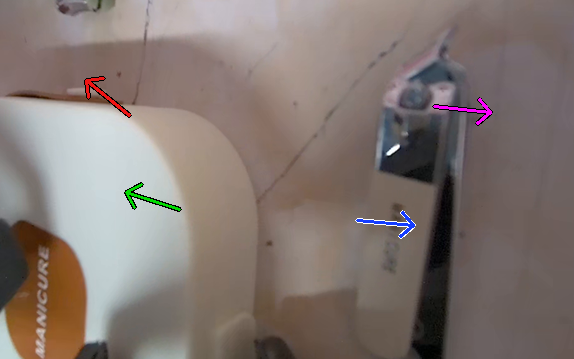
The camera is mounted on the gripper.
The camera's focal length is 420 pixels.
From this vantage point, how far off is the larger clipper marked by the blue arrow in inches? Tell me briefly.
Around 3.5 in.
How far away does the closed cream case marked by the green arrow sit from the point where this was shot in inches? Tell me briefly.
I'd estimate 3.4 in.
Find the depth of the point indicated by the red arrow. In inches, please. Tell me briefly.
That's 5.0 in.
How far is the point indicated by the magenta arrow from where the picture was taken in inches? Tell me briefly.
That's 3.3 in.
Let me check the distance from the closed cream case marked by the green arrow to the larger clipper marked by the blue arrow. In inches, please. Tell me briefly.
The distance is about 2.2 in.
